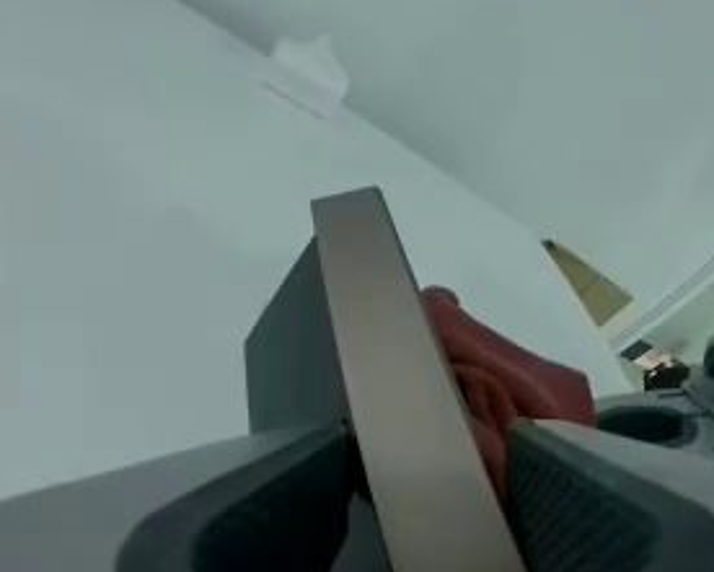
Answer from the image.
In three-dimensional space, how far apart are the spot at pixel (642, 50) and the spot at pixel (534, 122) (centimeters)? roughly 28.2 centimeters
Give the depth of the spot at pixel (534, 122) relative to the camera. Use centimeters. Approximately 68.2 centimeters.
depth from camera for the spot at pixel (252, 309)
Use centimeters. That's 22.9 centimeters.
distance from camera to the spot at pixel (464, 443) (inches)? Approximately 3.4 inches.
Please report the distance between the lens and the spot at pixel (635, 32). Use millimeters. Its depth is about 540 millimeters.
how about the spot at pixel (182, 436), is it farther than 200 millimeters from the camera no
